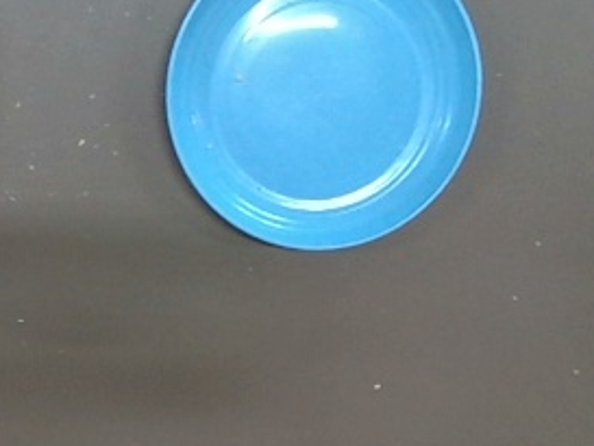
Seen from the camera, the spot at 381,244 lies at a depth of 0.595 m.
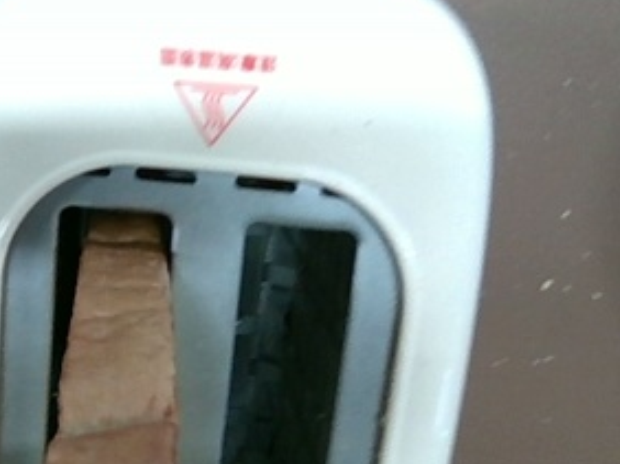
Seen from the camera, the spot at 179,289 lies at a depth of 0.190 m.
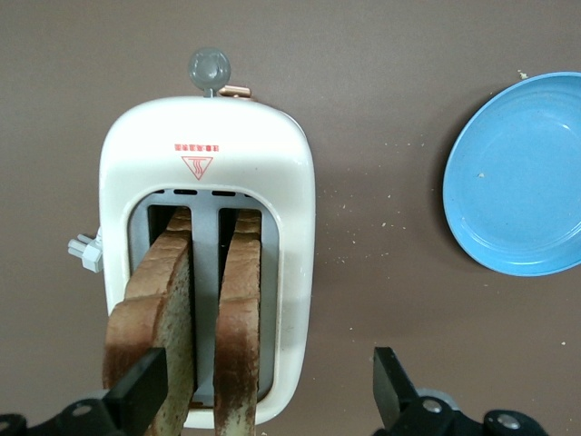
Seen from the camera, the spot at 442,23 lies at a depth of 0.323 m.
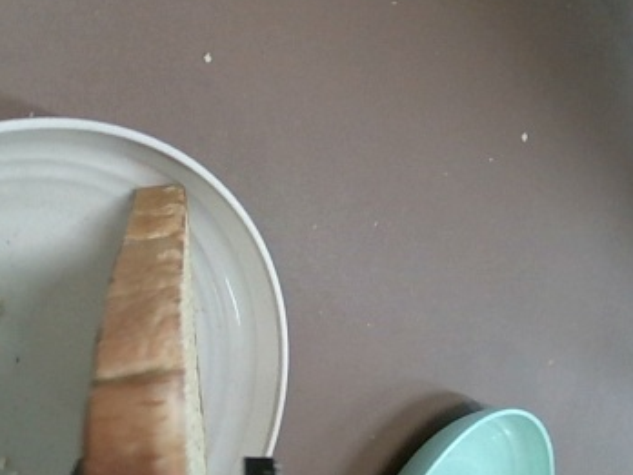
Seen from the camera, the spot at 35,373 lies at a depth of 0.216 m.
